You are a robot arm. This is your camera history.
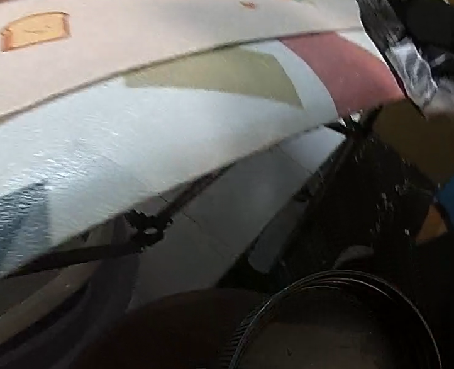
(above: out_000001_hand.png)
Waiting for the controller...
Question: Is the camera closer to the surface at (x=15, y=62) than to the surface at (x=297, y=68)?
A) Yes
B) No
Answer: A)

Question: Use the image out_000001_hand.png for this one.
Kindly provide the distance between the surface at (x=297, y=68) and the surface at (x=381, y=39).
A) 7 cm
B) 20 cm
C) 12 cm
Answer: A)

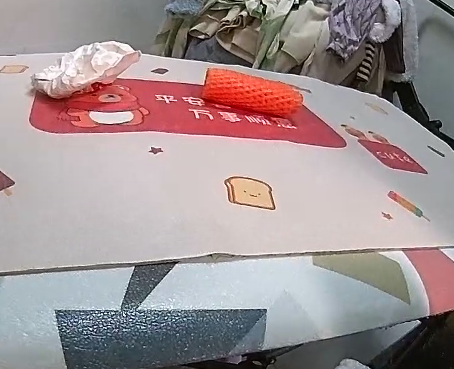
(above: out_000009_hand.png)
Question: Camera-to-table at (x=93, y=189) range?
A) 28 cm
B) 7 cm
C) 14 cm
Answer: A)

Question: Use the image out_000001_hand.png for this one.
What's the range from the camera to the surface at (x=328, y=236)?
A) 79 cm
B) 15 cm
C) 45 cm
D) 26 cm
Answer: A)

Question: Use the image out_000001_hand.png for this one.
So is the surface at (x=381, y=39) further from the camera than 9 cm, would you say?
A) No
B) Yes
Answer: B)

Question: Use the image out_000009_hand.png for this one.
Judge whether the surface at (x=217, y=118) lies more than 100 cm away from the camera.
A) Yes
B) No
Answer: B)

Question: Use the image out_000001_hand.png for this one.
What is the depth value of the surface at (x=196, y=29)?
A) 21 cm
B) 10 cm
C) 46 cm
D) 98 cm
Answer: A)

